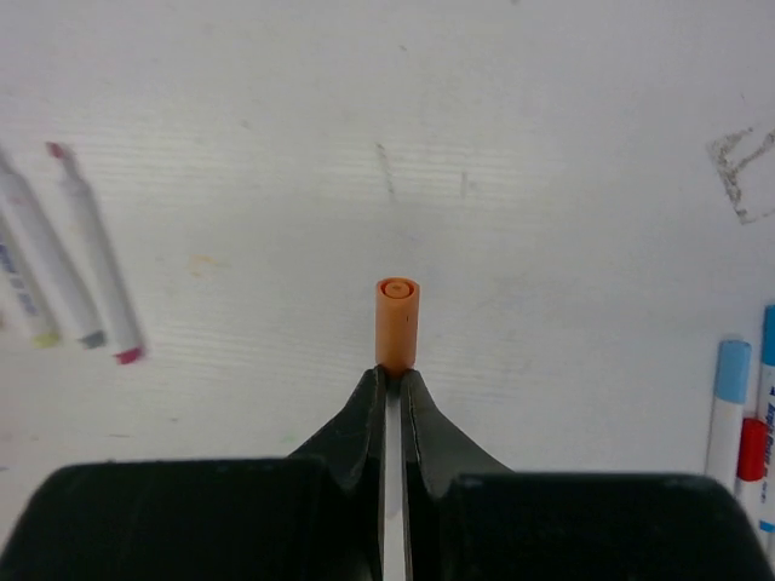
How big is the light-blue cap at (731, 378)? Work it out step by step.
Physical size ~ 3.1 cm
Edge pixels: (729, 401), (736, 341)
Apparent size = sqrt((736 - 729)**2 + (401 - 341)**2) = 60 px
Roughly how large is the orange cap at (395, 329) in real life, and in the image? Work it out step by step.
Physical size ~ 2.9 cm
Edge pixels: (394, 375), (398, 278)
Apparent size = sqrt((398 - 394)**2 + (375 - 278)**2) = 97 px
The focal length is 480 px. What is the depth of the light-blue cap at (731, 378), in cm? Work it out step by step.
Depth = focal length * physical size / apparent size = 480 * 3.1 / 60 = 24.8 cm
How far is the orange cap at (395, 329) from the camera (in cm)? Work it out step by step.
Depth = focal length * physical size / apparent size = 480 * 2.9 / 97 = 14.4 cm
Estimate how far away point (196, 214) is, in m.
0.24
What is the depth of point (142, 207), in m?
0.24
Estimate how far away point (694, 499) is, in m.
0.03
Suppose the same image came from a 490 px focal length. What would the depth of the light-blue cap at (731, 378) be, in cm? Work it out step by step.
Depth = focal length * physical size / apparent size = 490 * 3.1 / 60 = 25.3 cm
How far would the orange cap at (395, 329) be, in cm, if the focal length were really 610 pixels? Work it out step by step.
Depth = focal length * physical size / apparent size = 610 * 2.9 / 97 = 18.2 cm
